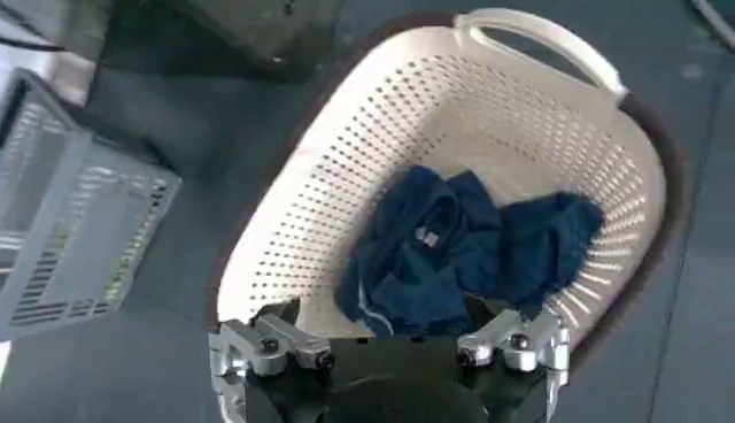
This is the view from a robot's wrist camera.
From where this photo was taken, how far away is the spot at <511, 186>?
15.3 inches.
